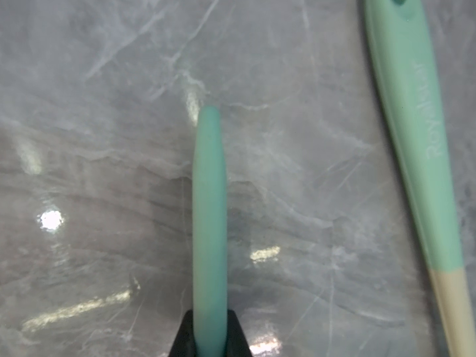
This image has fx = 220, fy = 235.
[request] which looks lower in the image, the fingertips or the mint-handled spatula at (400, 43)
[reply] the fingertips
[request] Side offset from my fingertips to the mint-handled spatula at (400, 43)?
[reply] right: 72 millimetres
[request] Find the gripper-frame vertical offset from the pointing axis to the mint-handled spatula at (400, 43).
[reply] up: 98 millimetres
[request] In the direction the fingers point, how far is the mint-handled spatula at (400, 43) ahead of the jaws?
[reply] 38 millimetres
